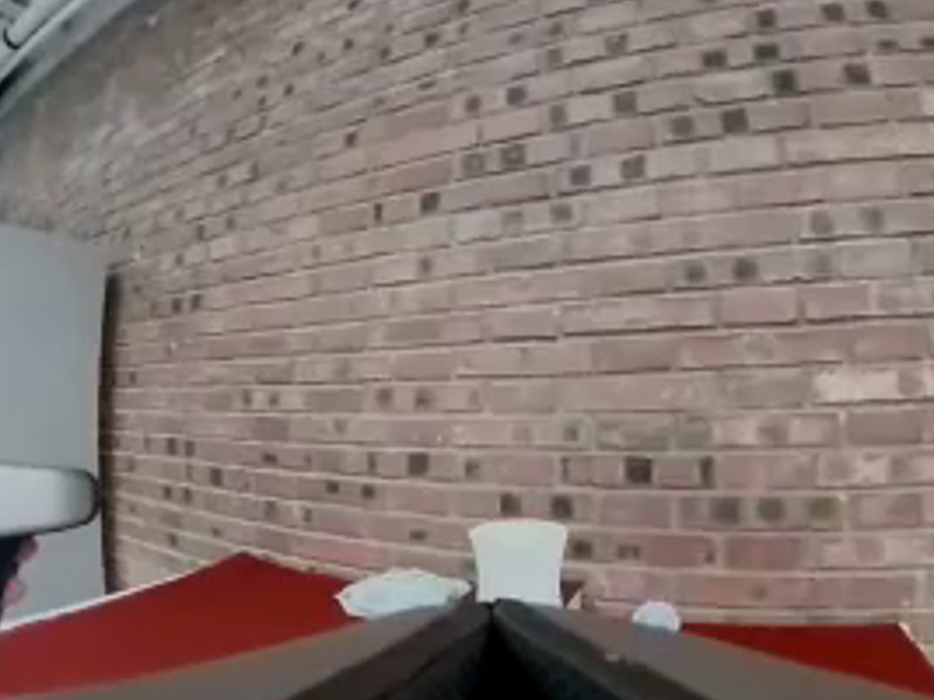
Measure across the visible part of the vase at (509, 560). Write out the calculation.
True size ≈ 6.9 cm
Opposite edges: (475, 558), (562, 564)
Size in pixels = √((562 − 475)² + (564 − 558)²) = 87 px
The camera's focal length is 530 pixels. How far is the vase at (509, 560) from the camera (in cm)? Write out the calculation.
Distance = focal length × true size ÷ size in pixels = 530 × 6.9 ÷ 87 = 42.0 cm
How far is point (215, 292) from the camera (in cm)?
114.8
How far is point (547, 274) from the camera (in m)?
0.841
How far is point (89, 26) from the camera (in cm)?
165.8
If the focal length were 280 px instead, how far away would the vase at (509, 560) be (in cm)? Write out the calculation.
Distance = focal length × true size ÷ size in pixels = 280 × 6.9 ÷ 87 = 22.2 cm
